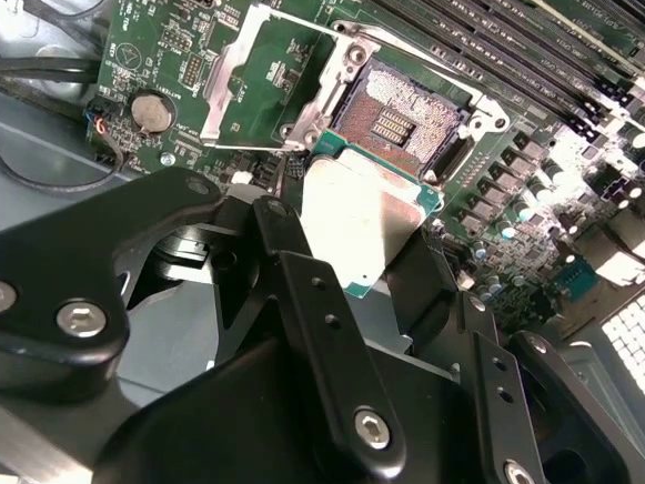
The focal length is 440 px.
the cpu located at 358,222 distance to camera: 15.1 cm
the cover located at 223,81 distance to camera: 16.7 cm
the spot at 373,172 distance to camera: 15.4 cm
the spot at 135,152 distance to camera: 24.0 cm
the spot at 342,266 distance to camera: 15.5 cm
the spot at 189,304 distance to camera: 20.1 cm
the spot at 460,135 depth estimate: 22.6 cm
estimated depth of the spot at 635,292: 24.5 cm
